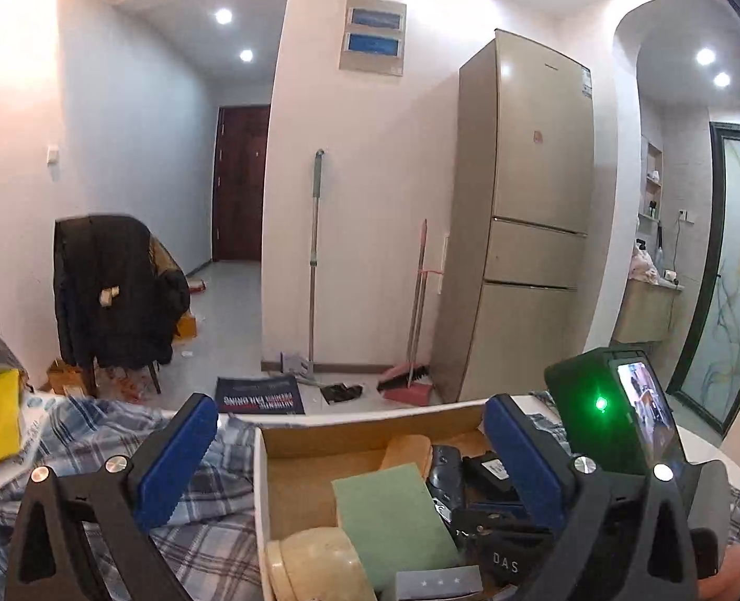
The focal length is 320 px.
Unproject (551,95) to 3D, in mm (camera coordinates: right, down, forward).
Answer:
(769, -842, 975)

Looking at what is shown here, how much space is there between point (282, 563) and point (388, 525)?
92mm

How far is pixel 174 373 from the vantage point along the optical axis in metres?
1.53

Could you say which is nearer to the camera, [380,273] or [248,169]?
[380,273]

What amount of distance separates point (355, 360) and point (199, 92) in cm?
340.1

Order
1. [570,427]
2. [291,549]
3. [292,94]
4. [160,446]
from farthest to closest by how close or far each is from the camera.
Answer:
[292,94], [291,549], [570,427], [160,446]

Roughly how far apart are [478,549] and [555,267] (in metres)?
1.36

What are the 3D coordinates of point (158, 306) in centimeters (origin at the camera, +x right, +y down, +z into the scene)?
(-86.2, 2.4, 111.1)

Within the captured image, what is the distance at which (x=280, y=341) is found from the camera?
1694 millimetres

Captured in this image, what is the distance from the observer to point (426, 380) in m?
1.75

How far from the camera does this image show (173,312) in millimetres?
1154

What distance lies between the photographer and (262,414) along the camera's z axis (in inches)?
53.40

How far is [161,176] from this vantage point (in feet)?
7.65

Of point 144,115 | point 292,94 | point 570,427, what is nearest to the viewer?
point 570,427

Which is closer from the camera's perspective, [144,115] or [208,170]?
[144,115]

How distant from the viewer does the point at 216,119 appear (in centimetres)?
342.7

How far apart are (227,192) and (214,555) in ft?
14.18

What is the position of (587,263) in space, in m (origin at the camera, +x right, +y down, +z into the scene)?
(1.188, -0.199, 1.455)

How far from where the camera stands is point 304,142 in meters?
1.40

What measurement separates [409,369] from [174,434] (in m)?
1.55

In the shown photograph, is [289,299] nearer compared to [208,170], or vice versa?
[289,299]

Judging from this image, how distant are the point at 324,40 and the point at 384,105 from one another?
1.620 ft

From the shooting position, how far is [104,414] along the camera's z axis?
0.813 ft
